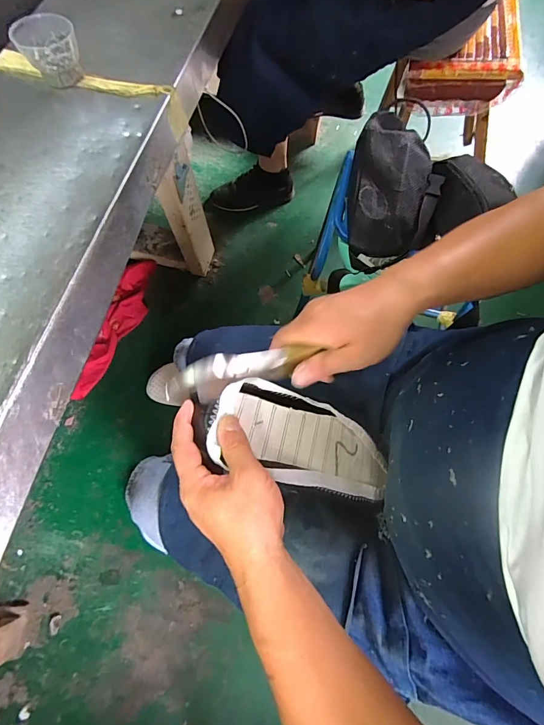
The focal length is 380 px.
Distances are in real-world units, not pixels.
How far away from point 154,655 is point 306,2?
1.353 m

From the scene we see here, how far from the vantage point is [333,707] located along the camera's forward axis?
26.0 centimetres

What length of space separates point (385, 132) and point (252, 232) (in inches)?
25.28

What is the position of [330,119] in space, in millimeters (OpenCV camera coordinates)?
(218, -895, 1303)

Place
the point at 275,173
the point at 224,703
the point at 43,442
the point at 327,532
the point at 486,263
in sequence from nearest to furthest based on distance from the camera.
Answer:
the point at 486,263 → the point at 43,442 → the point at 327,532 → the point at 224,703 → the point at 275,173

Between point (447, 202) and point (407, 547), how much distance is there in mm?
527

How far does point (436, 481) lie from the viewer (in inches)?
12.35

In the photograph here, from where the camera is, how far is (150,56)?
0.480 metres

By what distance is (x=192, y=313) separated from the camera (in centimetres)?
114.4

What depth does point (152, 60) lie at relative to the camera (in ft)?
1.577

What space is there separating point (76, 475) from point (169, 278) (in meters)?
0.564

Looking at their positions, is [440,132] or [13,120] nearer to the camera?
[13,120]

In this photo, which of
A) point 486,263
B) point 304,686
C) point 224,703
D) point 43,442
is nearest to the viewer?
point 304,686

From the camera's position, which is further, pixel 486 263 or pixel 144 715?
pixel 144 715

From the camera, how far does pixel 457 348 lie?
394 mm

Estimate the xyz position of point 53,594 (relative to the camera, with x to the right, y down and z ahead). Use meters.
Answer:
(-0.485, 0.515, 0.946)

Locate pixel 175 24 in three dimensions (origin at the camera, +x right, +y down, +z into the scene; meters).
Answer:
(-0.129, -0.457, 0.483)

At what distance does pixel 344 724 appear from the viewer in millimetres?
254

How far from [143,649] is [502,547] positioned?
92.2cm

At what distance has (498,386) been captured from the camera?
0.294 m

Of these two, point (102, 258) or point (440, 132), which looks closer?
point (102, 258)

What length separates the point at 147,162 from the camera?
0.424m

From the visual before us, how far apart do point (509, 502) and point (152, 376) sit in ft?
2.971
